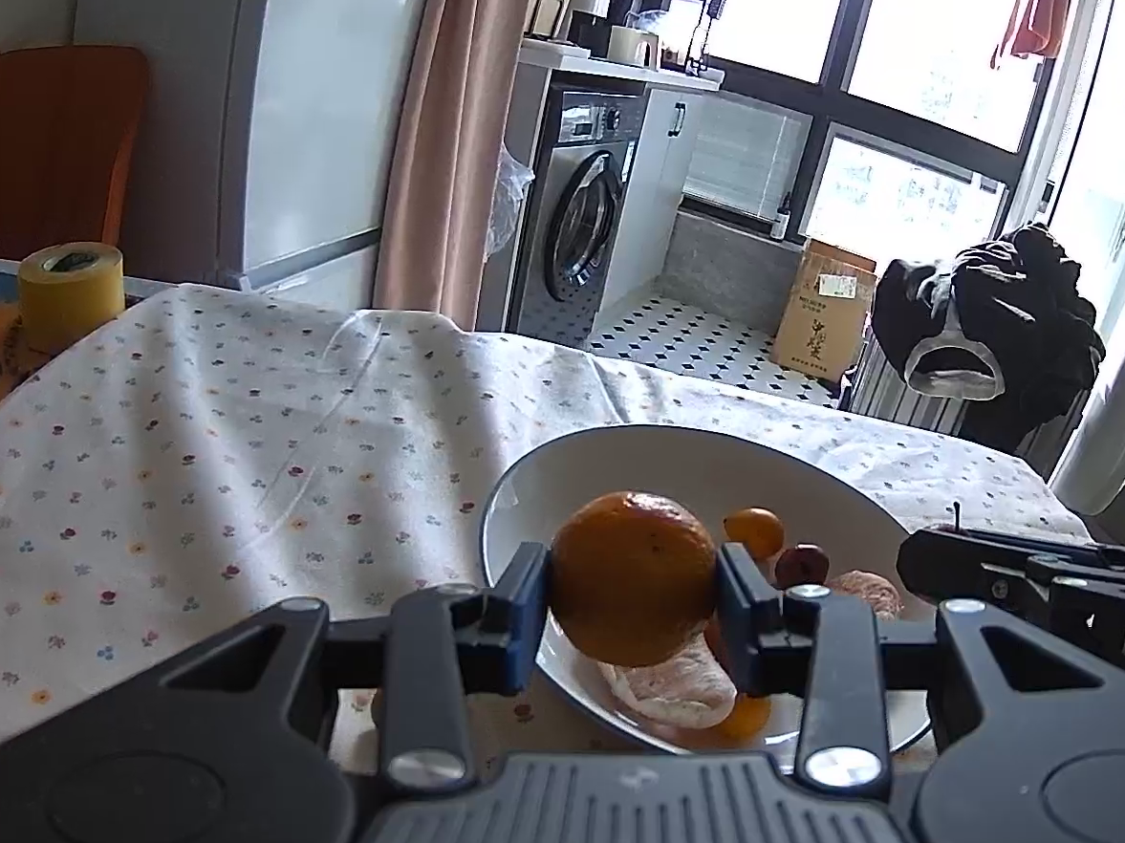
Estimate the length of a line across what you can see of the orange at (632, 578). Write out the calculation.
Real span: about 3.5 cm
Opposite edges: (632, 492), (632, 666)
Span in pixels = 666 - 492 = 174 px
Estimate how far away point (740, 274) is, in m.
2.784
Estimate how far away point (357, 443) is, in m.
0.349
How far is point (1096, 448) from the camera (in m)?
1.146
